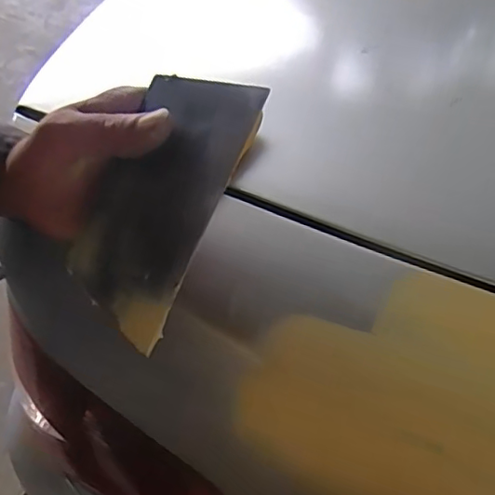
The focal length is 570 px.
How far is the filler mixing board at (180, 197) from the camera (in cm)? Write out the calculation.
Opposite edges: (246, 84), (127, 341)
True size ≈ 13.9 cm
Apparent size = √((246 − 127)² + (341 − 84)²) = 283 px
Distance = focal length × true size ÷ apparent size = 570 × 13.9 ÷ 283 = 28.0 cm
